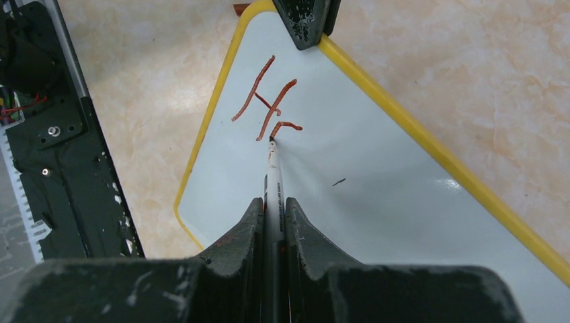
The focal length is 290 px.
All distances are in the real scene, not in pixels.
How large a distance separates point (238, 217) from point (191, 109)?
0.191 metres

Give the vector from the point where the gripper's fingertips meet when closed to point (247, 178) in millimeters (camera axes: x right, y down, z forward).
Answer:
(-25, -9, 70)

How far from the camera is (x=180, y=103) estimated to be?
378mm

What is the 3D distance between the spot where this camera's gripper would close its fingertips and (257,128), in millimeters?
61

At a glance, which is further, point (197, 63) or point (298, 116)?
point (197, 63)

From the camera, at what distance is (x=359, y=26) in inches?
14.73

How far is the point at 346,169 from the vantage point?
16.0 cm

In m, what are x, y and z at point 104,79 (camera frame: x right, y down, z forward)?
(-0.244, -0.114, 0.388)

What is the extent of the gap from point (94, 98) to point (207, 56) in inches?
6.40

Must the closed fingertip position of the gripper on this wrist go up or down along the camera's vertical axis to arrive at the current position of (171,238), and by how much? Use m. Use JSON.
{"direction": "down", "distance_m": 0.073}

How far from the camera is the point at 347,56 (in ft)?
0.447

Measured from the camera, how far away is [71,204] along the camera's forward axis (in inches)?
14.50

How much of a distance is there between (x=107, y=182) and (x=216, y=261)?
36.7cm

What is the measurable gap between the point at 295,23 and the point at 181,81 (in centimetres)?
28.7

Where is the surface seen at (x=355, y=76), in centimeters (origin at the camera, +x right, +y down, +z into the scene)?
(3.3, -4.1, 13.6)

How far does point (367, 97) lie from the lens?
13.7 centimetres

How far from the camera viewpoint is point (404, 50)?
368 millimetres

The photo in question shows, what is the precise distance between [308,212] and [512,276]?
0.109m

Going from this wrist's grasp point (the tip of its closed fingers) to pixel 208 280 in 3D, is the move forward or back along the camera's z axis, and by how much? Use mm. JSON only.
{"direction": "back", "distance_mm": 115}

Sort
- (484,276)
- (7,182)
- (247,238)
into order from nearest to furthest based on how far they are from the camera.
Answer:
1. (484,276)
2. (247,238)
3. (7,182)

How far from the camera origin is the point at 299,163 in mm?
179

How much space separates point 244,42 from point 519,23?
15.36 inches

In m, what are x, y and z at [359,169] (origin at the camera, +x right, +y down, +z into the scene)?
(0.040, 0.003, 0.154)

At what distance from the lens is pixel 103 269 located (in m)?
0.033

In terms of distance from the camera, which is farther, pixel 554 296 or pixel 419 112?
pixel 419 112

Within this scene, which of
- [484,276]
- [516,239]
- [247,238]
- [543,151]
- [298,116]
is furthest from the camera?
[543,151]

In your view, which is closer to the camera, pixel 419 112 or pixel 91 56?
pixel 419 112
